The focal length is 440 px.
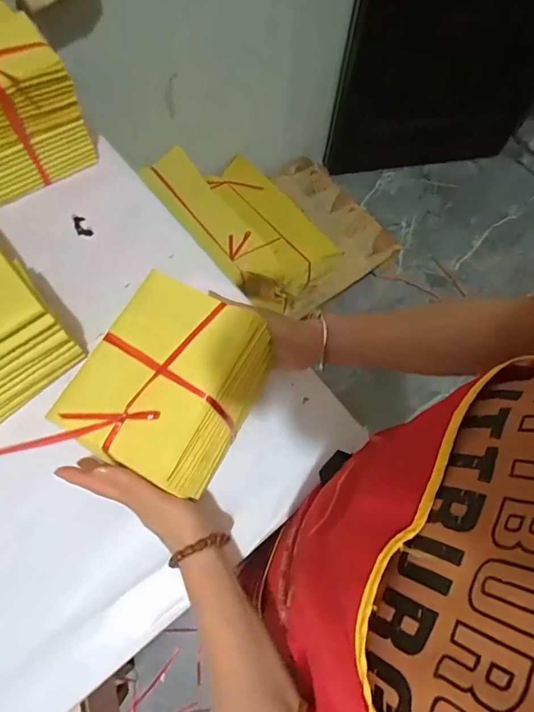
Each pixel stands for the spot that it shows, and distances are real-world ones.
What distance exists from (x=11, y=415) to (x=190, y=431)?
252mm

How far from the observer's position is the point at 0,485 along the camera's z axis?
0.443 metres

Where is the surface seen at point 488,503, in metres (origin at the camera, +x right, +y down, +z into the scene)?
(0.098, 0.066, 0.194)

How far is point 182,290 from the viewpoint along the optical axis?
39.9 centimetres

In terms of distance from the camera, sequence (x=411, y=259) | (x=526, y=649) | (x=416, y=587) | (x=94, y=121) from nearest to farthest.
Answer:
(x=526, y=649) → (x=416, y=587) → (x=411, y=259) → (x=94, y=121)

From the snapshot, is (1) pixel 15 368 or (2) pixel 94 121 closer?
(1) pixel 15 368

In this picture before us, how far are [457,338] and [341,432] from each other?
0.170 metres

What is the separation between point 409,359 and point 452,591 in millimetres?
259

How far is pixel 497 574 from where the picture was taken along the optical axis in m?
0.171

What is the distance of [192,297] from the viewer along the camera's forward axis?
40.0 cm

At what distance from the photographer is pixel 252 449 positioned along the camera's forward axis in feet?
1.582

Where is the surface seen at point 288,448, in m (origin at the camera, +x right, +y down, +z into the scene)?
(0.024, 0.103, 0.483)

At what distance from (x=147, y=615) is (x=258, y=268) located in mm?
854

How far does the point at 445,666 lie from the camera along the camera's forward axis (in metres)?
0.163

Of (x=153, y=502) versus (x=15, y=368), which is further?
(x=15, y=368)

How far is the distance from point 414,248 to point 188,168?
0.979 meters

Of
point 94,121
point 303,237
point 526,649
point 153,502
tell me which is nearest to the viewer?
point 526,649

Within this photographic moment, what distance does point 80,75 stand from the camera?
1.771 meters

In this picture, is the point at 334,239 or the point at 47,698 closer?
the point at 47,698

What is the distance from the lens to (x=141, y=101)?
5.595 ft

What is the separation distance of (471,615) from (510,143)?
2.362m

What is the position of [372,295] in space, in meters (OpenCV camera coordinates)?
(0.384, -0.220, 1.585)

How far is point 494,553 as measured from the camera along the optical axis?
17.7 centimetres
